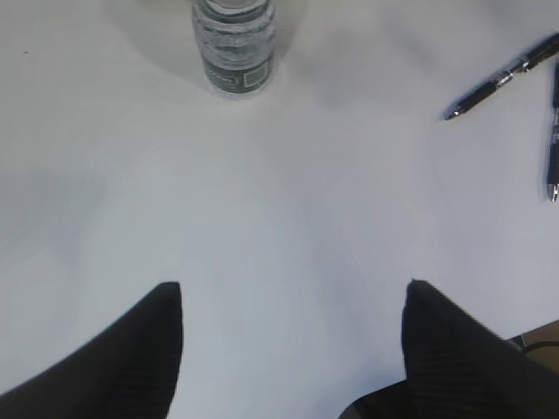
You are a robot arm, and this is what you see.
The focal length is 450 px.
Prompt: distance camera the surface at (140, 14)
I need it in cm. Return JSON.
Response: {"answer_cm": 40.7}

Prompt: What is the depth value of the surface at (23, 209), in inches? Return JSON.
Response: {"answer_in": 15.4}

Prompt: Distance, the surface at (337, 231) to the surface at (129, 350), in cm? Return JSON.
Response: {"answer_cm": 32.5}

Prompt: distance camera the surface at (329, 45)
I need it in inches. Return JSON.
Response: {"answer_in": 16.3}

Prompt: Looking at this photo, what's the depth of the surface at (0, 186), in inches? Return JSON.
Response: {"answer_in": 15.4}

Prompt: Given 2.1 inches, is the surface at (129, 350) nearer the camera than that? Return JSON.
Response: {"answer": false}

